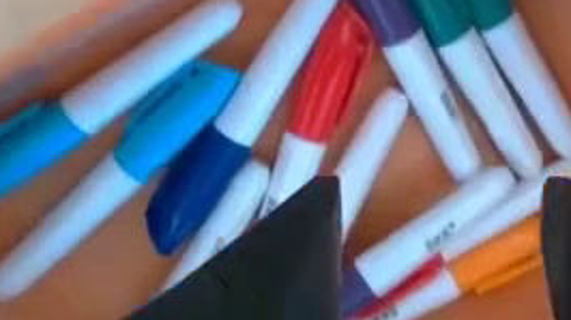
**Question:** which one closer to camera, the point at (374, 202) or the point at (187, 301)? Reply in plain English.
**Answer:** Out of the point at (374, 202) and the point at (187, 301), closest to the camera is the point at (187, 301).

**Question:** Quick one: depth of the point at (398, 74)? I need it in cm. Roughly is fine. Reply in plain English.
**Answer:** From the viewpoint of this photo, the point at (398, 74) is 19 centimeters away.

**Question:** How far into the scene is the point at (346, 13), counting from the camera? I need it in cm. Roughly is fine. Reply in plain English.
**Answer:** Seen from the camera, the point at (346, 13) lies at a depth of 19 centimeters.

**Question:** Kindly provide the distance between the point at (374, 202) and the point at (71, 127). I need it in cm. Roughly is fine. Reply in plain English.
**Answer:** The point at (374, 202) and the point at (71, 127) sit about 9 centimeters from each other.

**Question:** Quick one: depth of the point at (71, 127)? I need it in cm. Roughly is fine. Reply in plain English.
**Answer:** Judging by eye, the point at (71, 127) is 18 centimeters from the camera.

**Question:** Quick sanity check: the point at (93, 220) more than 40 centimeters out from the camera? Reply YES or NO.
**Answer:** NO

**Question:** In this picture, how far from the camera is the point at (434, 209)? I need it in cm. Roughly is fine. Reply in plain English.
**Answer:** The point at (434, 209) appears at a camera distance of 21 centimeters.

